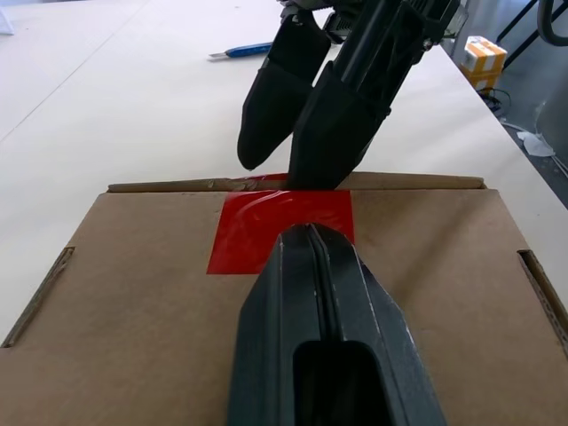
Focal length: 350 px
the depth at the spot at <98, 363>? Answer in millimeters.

Its depth is about 86 millimeters.

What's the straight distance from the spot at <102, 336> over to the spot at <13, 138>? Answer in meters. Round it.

It comes to 0.31 meters.

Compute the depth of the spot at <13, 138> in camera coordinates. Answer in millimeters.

Close to 314 millimeters.

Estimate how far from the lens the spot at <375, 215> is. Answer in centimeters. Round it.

Close to 11 centimeters.

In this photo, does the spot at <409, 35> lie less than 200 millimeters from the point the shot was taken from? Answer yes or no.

Yes

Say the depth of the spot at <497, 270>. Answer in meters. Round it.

0.10 meters or so.

